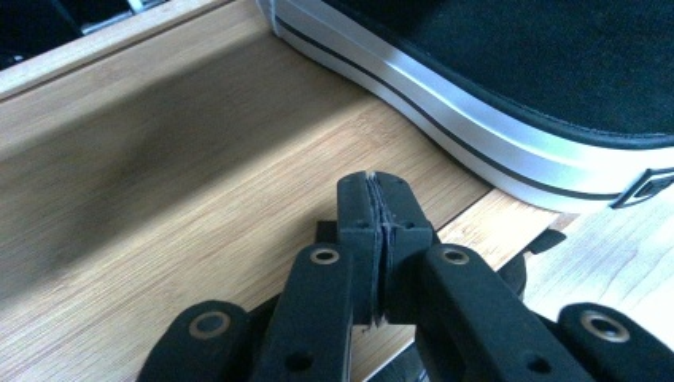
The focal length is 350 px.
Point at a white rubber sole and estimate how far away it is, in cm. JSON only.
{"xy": [568, 175], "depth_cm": 10.2}
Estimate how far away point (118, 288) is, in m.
0.118
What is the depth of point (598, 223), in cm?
30.9
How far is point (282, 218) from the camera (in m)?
0.127
